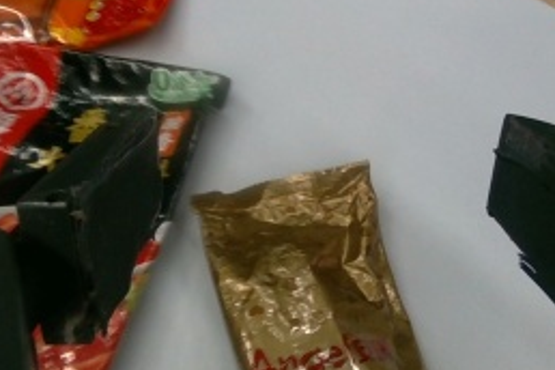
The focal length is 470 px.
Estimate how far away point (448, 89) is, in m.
0.311
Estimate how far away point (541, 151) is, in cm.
8.1
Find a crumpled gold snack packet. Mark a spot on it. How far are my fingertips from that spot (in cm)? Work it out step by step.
Where the fingertips would meet: pixel (315, 147), depth ≈ 11.2 cm
Crumpled gold snack packet: pixel (308, 291), depth ≈ 20.4 cm
Ahead = object depth − fingertip depth = 20.4 − 11.2 = 9.2 cm
Right of the fingertips ≈ 0.4 cm
Down from the fingertips ≈ 6.8 cm
Straight-line distance = √(ahead² + right² + down²) = √(9.2² + 0.4² + 6.8²) = 11.4 cm
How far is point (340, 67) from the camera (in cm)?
32.0
